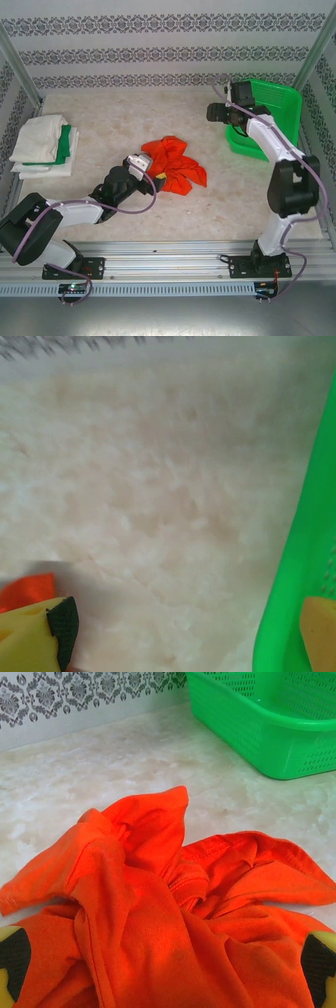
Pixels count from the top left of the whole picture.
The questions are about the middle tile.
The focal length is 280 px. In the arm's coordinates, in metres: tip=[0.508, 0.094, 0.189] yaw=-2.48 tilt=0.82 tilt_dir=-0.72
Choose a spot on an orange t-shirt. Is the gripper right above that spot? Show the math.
Orange t-shirt: at (22, 589)
Where the gripper would land: (224, 607)
Gap right in the picture ≈ -0.191 m
Gap up in the picture ≈ 0.017 m
Picture right, in the arm's axes = (cos(yaw), sin(yaw)) = (cos(-2.48), sin(-2.48)) = (-0.789, -0.614)
Picture up, in the arm's axes = (-sin(yaw), cos(yaw)) = (0.614, -0.789)
Move = gap right × picture right + gap up × picture up = -0.191 × (-0.789, -0.614) + 0.017 × (0.614, -0.789) = (0.161, 0.104) m
New position = tip + move = (0.508, 0.094) + (0.161, 0.104) = (0.669, 0.198) m
Distance to move = √(0.161² + 0.104²) = 0.192 m
Lined up (within 0.02 m)? 0.192 ≥ 0.02, so no
